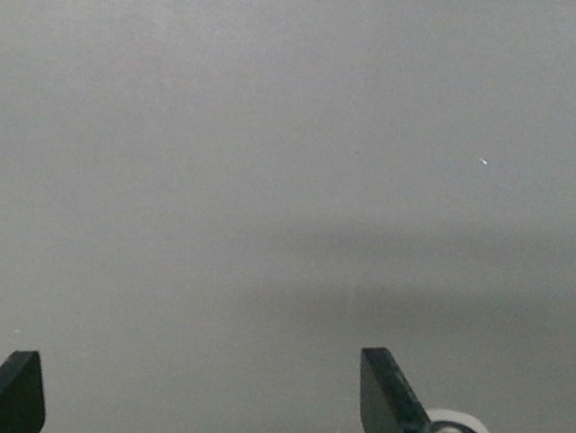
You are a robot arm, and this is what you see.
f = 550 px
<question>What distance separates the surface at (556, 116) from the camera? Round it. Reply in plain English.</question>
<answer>Maybe 22 inches.</answer>
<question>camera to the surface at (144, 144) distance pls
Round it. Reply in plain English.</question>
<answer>It's about 22 inches away.</answer>
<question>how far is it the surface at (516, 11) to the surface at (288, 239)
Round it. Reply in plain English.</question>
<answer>It's about 13 inches.</answer>
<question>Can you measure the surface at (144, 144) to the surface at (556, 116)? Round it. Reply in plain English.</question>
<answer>About 17 inches, straight-line.</answer>
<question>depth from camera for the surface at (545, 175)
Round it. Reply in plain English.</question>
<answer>The depth is 23 inches.</answer>
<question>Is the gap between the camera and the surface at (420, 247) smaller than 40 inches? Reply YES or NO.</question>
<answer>YES</answer>
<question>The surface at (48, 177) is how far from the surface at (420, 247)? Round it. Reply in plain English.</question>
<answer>Straight line: 16 inches.</answer>
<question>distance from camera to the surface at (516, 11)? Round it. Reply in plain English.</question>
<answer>Roughly 21 inches from the viewpoint.</answer>
